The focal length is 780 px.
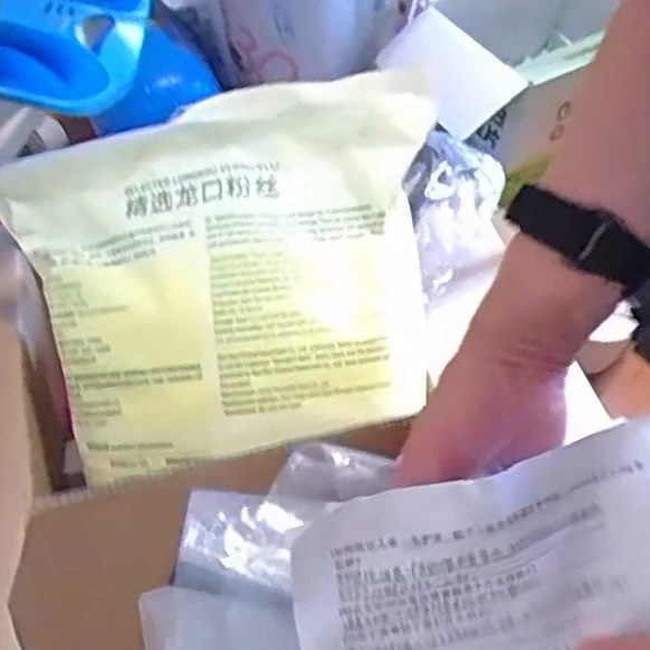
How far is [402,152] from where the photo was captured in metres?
0.504

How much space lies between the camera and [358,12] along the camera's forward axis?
110.6cm

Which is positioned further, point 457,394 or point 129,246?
point 129,246

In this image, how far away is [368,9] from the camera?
3.627 feet

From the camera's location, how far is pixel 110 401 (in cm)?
51.8

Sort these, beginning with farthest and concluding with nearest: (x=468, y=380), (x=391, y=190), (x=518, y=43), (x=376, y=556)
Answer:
(x=518, y=43)
(x=391, y=190)
(x=468, y=380)
(x=376, y=556)

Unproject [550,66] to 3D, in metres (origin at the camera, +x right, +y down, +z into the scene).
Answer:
(0.291, -0.333, 1.013)

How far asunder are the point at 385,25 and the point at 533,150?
293mm

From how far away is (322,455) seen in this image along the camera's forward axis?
37.3 cm

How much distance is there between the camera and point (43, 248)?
0.546 meters

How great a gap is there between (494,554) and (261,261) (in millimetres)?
254

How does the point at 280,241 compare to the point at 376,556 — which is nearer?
the point at 376,556

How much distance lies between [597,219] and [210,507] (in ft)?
0.727

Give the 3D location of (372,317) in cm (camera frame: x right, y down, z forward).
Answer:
(3.0, -0.5, 50.1)

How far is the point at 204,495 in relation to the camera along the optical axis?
14.41 inches

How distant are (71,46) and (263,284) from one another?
314 millimetres

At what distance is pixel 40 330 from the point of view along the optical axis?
60.2 cm

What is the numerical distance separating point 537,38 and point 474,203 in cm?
68.9

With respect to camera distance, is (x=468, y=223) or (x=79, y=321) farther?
(x=468, y=223)

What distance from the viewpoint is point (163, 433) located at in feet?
1.674

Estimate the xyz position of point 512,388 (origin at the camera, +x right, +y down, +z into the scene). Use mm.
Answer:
(88, 30, 368)

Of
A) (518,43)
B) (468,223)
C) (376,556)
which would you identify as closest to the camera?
(376,556)

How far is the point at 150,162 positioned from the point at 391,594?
33.9 centimetres
